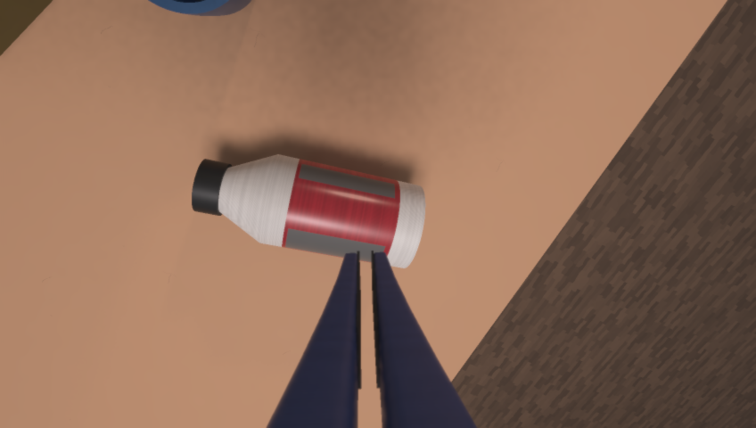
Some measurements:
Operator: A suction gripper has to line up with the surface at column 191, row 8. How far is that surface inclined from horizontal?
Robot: 0 degrees.
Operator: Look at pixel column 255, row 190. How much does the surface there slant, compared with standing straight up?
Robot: 51 degrees.
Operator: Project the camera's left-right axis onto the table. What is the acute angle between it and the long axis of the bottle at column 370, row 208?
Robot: 15 degrees.
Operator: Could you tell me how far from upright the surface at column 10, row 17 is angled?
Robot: 0 degrees.
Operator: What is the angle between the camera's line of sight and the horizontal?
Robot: 67 degrees.
